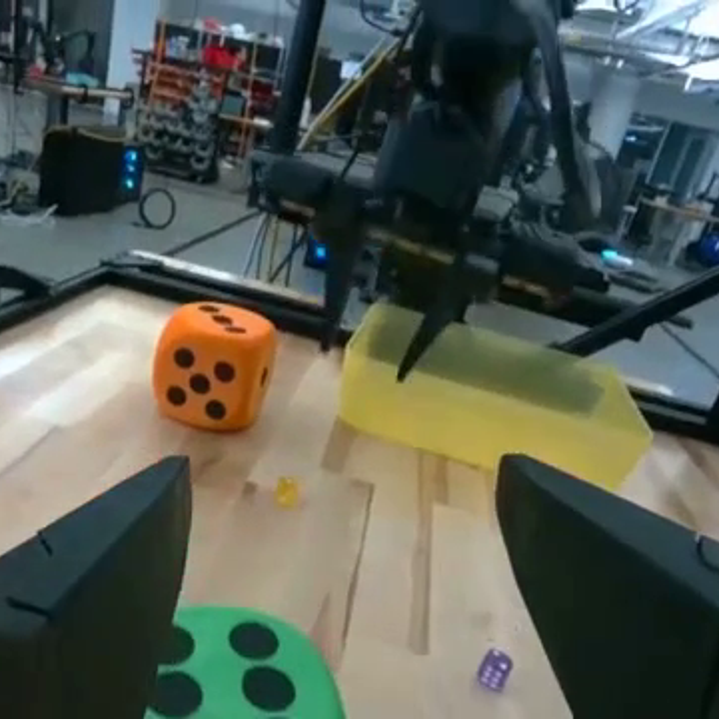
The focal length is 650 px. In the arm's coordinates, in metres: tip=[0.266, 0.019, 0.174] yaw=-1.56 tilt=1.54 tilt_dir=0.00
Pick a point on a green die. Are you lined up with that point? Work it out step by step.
Green die: at (242, 670)
Going straight down, the gripper lands: below the image
Error right in the image ≈ -0.005 m
Error up in the image ≈ 0.061 m
Image right, in the arm's axes = (cos(yaw), sin(yaw)) = (cos(-1.56), sin(-1.56)) = (0.011, -1.000)
Image up, in the arm's axes = (-sin(yaw), cos(yaw)) = (1.000, 0.011)
Move = error right × image right + error up × image up = -0.005 × (0.011, -1.000) + 0.061 × (1.000, 0.011) = (0.061, 0.006) m
Target = tip + move = (0.266, 0.019) + (0.061, 0.006) = (0.327, 0.025) m
Length of the move = √(0.061² + 0.006²) = 0.061 m
Lined up (within 0.02 m)? 0.061 ≥ 0.02, so no
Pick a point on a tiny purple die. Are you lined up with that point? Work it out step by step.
Tiny purple die: at (496, 666)
Going straight down, the gripper lands: below the image
Error right in the image ≈ 0.130 m
Error up in the image ≈ 0.151 m
Image right, in the arm's axes = (cos(yaw), sin(yaw)) = (cos(-1.56), sin(-1.56)) = (0.011, -1.000)
Image up, in the arm's axes = (-sin(yaw), cos(yaw)) = (1.000, 0.011)
Move = error right × image right + error up × image up = 0.130 × (0.011, -1.000) + 0.151 × (1.000, 0.011) = (0.152, -0.128) m
Target = tip + move = (0.266, 0.019) + (0.152, -0.128) = (0.418, -0.109) m
Length of the move = √(0.152² + (-0.128)²) = 0.199 m
Lined up (within 0.02 m)? 0.199 ≥ 0.02, so no
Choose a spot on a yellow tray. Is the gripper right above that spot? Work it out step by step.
Yellow tray: at (496, 398)
Going straight down, the gripper lands: below the image
Error right in the image ≈ 0.181 m
Error up in the image ≈ 0.378 m
Image right, in the arm's axes = (cos(yaw), sin(yaw)) = (cos(-1.56), sin(-1.56)) = (0.011, -1.000)
Image up, in the arm's axes = (-sin(yaw), cos(yaw)) = (1.000, 0.011)
Move = error right × image right + error up × image up = 0.181 × (0.011, -1.000) + 0.378 × (1.000, 0.011) = (0.380, -0.177) m
Target = tip + move = (0.266, 0.019) + (0.380, -0.177) = (0.646, -0.158) m
Length of the move = √(0.380² + (-0.177)²) = 0.419 m
Lined up (within 0.02 m)? 0.419 ≥ 0.02, so no
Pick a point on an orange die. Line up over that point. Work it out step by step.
Orange die: at (216, 346)
Going straight down, the gripper lands: below the image
Error right in the image ≈ -0.045 m
Error up in the image ≈ 0.364 m
Image right, in the arm's axes = (cos(yaw), sin(yaw)) = (cos(-1.56), sin(-1.56)) = (0.011, -1.000)
Image up, in the arm's axes = (-sin(yaw), cos(yaw)) = (1.000, 0.011)
Move = error right × image right + error up × image up = -0.045 × (0.011, -1.000) + 0.364 × (1.000, 0.011) = (0.364, 0.049) m
Target = tip + move = (0.266, 0.019) + (0.364, 0.049) = (0.630, 0.068) m
Length of the move = √(0.364² + 0.049²) = 0.367 m
Lined up to begin with (within 0.02 m)? 0.367 ≥ 0.02, so no
